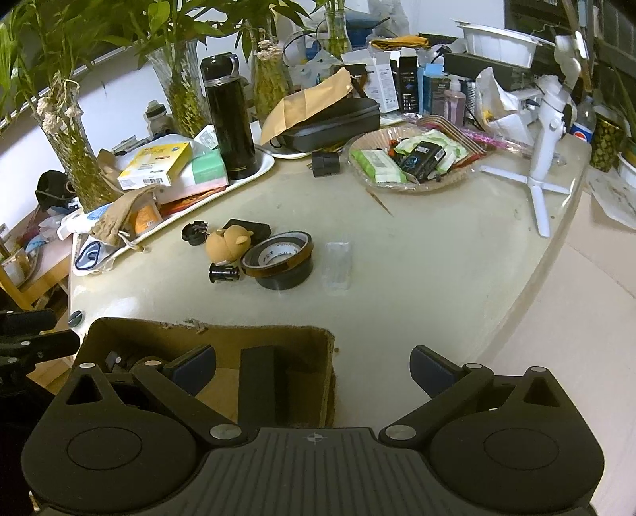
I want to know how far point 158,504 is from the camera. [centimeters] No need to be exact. 3
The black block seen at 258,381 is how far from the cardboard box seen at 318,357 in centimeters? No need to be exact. 5
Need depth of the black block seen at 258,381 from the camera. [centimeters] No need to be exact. 20
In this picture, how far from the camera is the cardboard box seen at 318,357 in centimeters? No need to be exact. 23
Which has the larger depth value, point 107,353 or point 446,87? point 446,87
